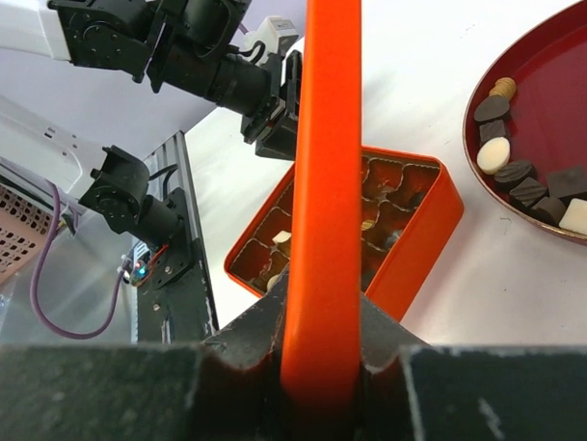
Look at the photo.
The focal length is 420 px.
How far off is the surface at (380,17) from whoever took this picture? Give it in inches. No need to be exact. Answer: I'd estimate 27 inches.
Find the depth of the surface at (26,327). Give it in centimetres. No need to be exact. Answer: 76 centimetres.
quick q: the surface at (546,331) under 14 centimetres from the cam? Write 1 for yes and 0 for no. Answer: 0
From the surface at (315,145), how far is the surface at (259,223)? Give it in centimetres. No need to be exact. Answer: They're about 34 centimetres apart.
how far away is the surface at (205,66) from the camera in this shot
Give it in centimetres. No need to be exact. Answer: The camera is 42 centimetres from the surface at (205,66).
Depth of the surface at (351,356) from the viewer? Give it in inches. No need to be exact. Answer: I'd estimate 3 inches.
